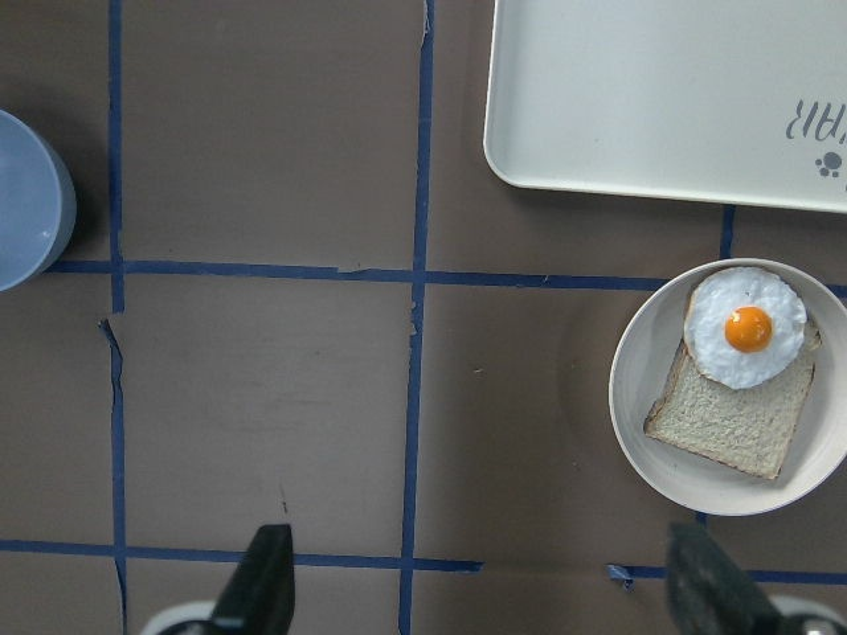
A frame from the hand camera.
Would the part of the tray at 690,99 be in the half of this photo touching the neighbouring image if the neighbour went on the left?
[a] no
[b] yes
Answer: a
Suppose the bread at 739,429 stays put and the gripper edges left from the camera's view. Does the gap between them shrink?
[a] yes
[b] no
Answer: b
